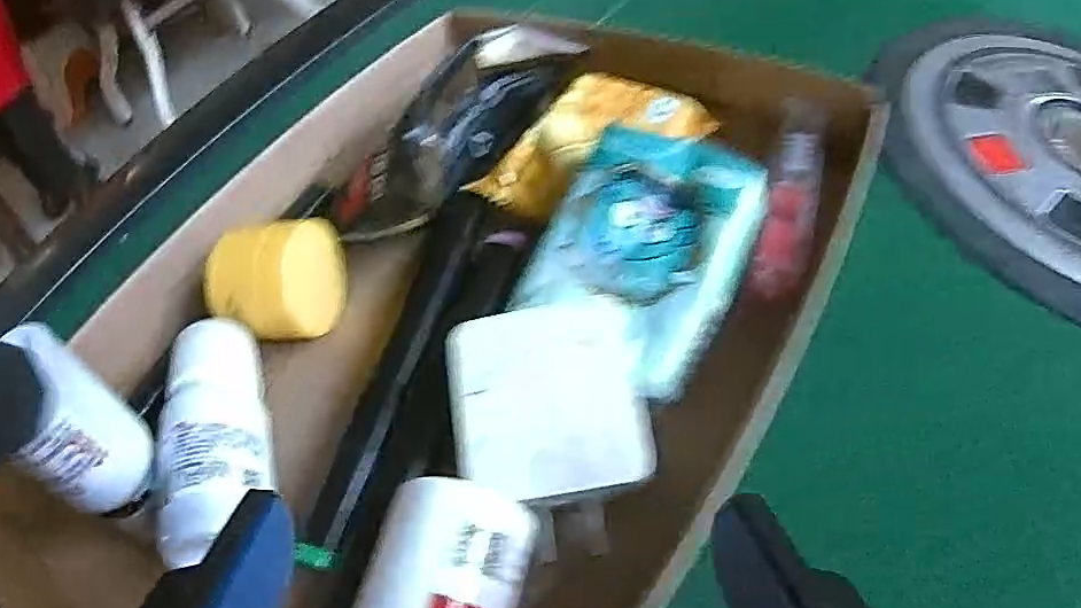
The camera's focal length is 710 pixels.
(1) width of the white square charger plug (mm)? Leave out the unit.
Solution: 46
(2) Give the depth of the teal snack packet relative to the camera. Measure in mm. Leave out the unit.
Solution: 198
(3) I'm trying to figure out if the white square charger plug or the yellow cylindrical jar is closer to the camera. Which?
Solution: white square charger plug
